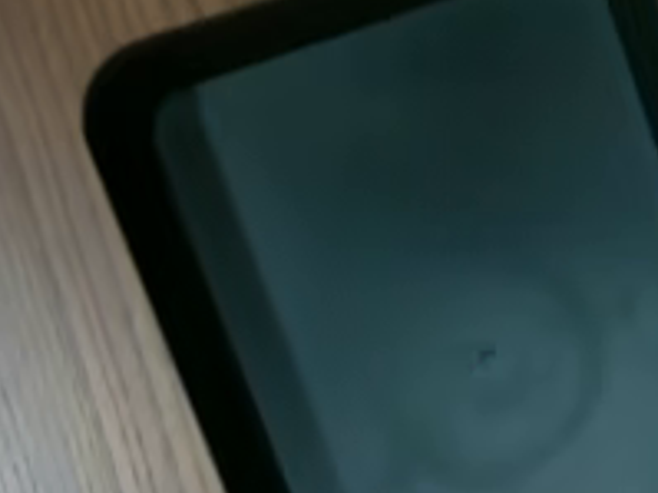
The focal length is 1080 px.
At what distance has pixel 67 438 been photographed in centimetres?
41.1

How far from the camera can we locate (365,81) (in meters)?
0.393

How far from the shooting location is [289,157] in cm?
39.7

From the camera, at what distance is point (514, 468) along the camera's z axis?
1.278 feet

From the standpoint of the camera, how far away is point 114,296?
40.8cm

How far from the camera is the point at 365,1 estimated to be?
39.0 cm

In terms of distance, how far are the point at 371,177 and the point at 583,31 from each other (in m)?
0.092

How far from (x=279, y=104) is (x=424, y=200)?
0.060 meters

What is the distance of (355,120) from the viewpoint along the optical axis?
393 millimetres

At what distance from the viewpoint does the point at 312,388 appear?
39.9 cm

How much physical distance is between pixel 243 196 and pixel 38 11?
92 millimetres

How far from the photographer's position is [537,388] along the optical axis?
1.271ft

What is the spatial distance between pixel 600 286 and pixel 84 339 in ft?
0.602

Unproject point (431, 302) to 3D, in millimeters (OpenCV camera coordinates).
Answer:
(38, 20, 392)

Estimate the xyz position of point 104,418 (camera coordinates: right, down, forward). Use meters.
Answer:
(-0.076, 0.062, 0.409)

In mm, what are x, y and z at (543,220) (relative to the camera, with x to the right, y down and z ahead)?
(77, -10, 385)
